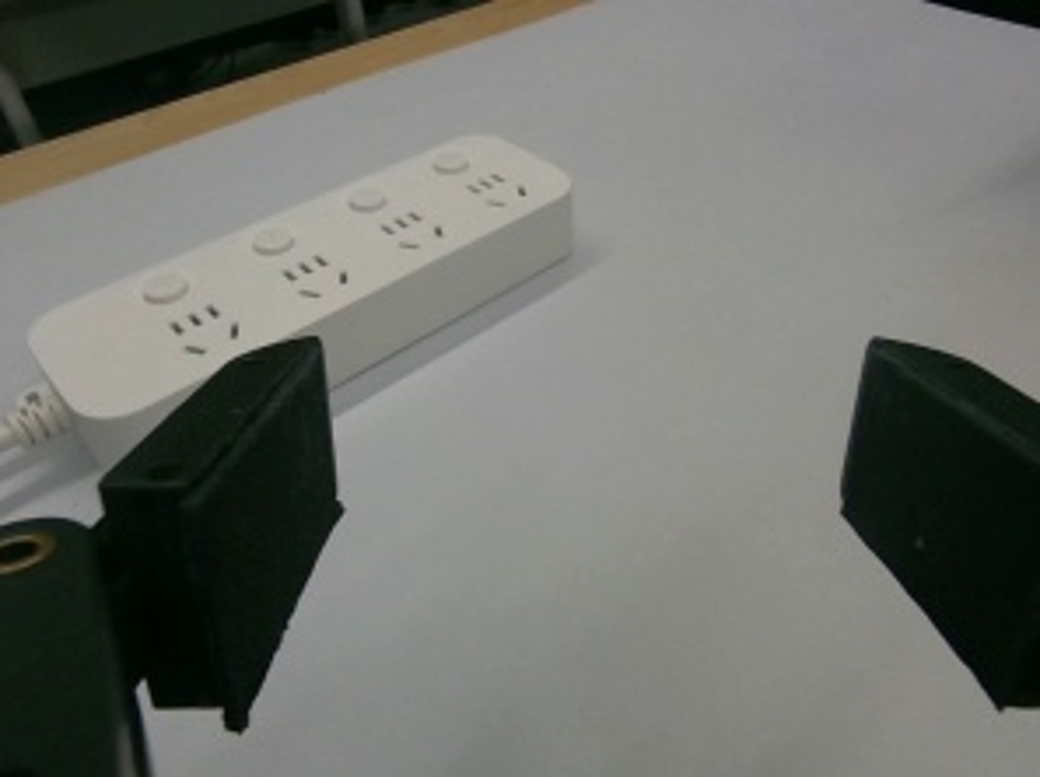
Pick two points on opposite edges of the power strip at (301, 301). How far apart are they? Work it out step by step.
Actual span ≈ 21.5 cm
Opposite edges: (7, 425), (568, 189)
Apparent span = √((568 − 7)² + (425 − 189)²) = 609 px
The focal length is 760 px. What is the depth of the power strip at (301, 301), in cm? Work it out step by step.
Depth = focal length × actual span ÷ apparent span = 760 × 21.5 ÷ 609 = 26.8 cm
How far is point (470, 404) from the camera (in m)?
0.270
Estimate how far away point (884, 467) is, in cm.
10.2
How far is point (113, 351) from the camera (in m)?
0.243
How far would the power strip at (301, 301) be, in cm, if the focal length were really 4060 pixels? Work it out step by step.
Depth = focal length × actual span ÷ apparent span = 4060 × 21.5 ÷ 609 = 143.3 cm
